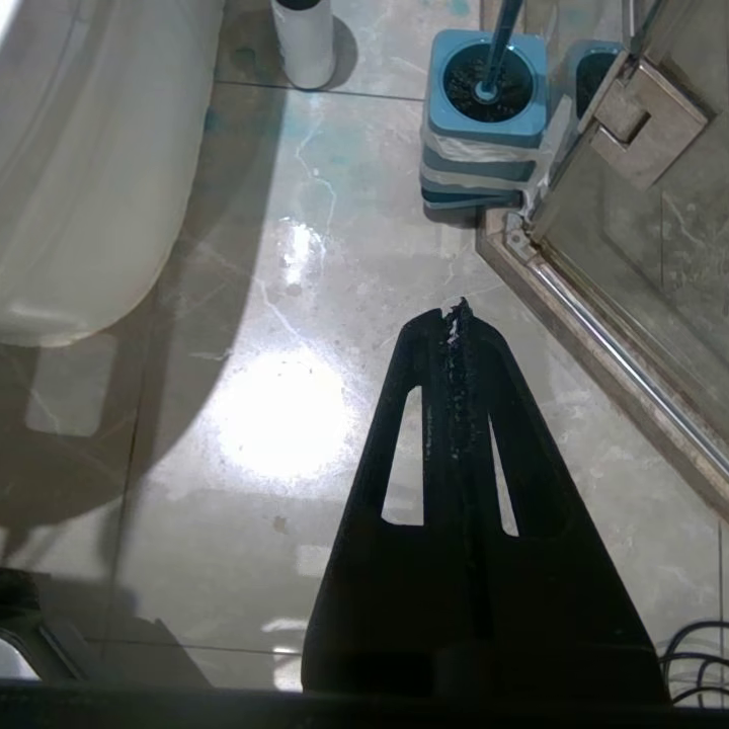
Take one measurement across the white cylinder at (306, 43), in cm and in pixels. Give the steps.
Physical size ≈ 5.5 cm
Endpoints: (280, 45), (333, 43)
Size in the image = √((333 - 280)² + (45 - 43)²) = 53 px
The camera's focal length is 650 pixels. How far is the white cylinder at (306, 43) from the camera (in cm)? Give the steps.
Depth = focal length × physical size / size in the image = 650 × 5.5 / 53 = 67.5 cm
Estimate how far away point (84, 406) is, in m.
0.637
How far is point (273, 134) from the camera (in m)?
0.708
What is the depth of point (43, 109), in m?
0.289
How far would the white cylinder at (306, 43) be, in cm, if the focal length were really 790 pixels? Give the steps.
Depth = focal length × physical size / size in the image = 790 × 5.5 / 53 = 82.0 cm
